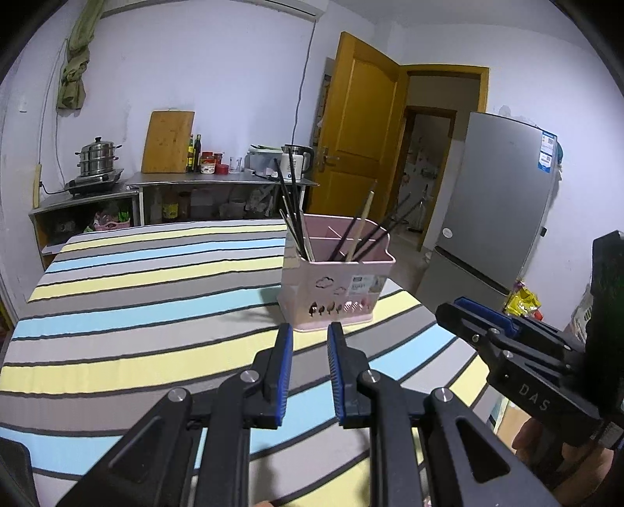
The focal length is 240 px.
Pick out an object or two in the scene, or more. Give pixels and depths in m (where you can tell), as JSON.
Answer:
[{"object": "pink utensil basket", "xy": [335, 291], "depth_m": 0.319}, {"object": "orange door", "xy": [363, 129], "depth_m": 1.578}, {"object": "grey fridge", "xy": [495, 203], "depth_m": 0.811}, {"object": "cutting board", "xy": [169, 142], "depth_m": 1.212}, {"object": "steel counter", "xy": [218, 180], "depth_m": 1.176}, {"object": "kettle", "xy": [298, 160]}]

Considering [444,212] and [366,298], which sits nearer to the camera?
[366,298]

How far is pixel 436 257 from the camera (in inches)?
44.54

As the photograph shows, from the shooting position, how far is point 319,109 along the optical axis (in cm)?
168.0

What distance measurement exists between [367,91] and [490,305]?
1.650 m

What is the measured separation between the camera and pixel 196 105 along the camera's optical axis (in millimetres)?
1217

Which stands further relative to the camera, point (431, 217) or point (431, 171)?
point (431, 171)

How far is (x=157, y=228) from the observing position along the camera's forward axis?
0.550m

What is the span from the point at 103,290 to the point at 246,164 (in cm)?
152.6

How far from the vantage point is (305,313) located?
32.2 centimetres

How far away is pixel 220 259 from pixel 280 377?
1.398ft

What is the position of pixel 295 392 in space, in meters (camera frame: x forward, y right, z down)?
(0.239, -0.014, 0.137)

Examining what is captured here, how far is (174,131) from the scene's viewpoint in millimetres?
1193

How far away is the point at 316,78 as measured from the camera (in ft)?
4.947

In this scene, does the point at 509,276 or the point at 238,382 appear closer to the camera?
the point at 238,382

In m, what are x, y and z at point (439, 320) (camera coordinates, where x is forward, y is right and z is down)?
(0.150, 0.093, 0.038)

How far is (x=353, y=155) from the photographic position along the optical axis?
5.429ft

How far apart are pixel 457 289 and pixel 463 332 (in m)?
1.126
